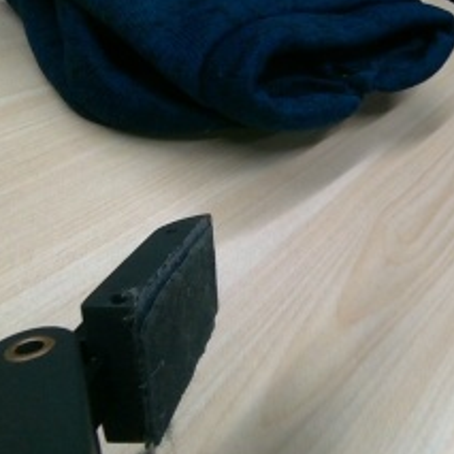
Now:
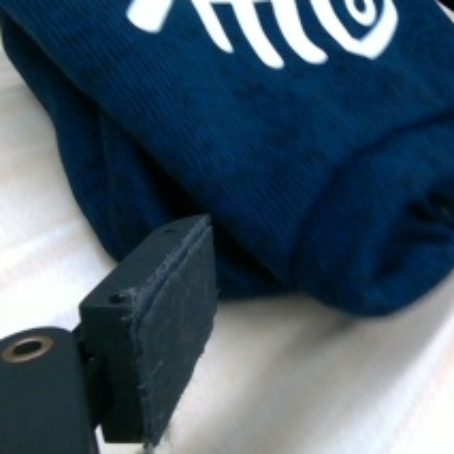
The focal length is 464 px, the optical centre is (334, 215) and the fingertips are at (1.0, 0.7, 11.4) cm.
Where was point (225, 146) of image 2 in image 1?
[148, 3]
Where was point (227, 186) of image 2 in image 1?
[148, 28]
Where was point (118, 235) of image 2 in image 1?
[72, 80]
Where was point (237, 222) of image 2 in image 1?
[158, 53]
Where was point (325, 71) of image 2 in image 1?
out of view
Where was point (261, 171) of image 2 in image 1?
[177, 21]
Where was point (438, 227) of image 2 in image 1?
[335, 82]
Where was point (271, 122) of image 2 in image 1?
out of view
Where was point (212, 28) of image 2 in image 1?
out of view
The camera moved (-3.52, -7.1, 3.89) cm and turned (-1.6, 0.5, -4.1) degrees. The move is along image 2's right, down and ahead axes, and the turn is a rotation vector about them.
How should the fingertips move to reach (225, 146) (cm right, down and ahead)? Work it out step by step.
Same point in image 1: (148, 3)
Lens distortion: small
Corrected for the turn = (148, 3) rotated by (1.6, -0.5, 4.1) degrees = (157, -27)
Disparity in y = -27 - 146 = -173 px
Pixels from centre = -27 - 215 = -242 px
Depth = (focal length * move down - pixels from centre * move ahead) / disparity = (464 * (-7.1) - (-242) * 3.89) / (-173) = (-3294.4 - (-941.38)) / (-173) = -2353.02 / (-173) = 13.6 cm
Right of the camera = (x - centre x) * depth / focal length = (225 - 334) * 13.6 / 464 = -3.2 cm
Down from the camera = (y - centre y) * depth / focal length = (146 - 215) * 13.6 / 464 = -2.0 cm
Offset = (right, down, depth) - fingertips = (-3.2, -2.0, 13.6) - (1.0, 0.7, 11.4) = (-4.2, -2.7, 2.2) cm
Between the fingers? no
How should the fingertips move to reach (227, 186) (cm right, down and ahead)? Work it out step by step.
Same point in image 1: (148, 28)
Lens distortion: small
Corrected for the turn = (148, 28) rotated by (1.6, -0.5, 4.1) degrees = (156, -1)
Disparity in y = -1 - 186 = -187 px
Pixels from centre = -1 - 215 = -216 px
Depth = (focal length * move down - pixels from centre * move ahead) / disparity = (464 * (-7.1) - (-216) * 3.89) / (-187) = (-3294.4 - (-840.24)) / (-187) = -2454.16 / (-187) = 13.1 cm
Right of the camera = (x - centre x) * depth / focal length = (227 - 334) * 13.1 / 464 = -3.0 cm
Down from the camera = (y - centre y) * depth / focal length = (186 - 215) * 13.1 / 464 = -0.8 cm
Offset = (right, down, depth) - fingertips = (-3.0, -0.8, 13.1) - (1.0, 0.7, 11.4) = (-4.0, -1.5, 1.7) cm
Between the fingers? no
